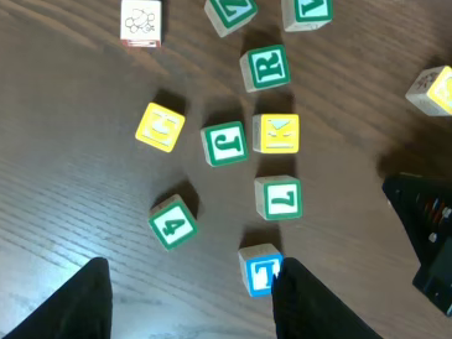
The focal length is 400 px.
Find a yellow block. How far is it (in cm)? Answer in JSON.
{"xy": [157, 130], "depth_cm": 30.6}
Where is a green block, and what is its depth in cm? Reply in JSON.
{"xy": [224, 140], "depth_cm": 31.0}
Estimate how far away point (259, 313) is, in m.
0.35
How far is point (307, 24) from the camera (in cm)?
31.3
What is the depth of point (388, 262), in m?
0.35
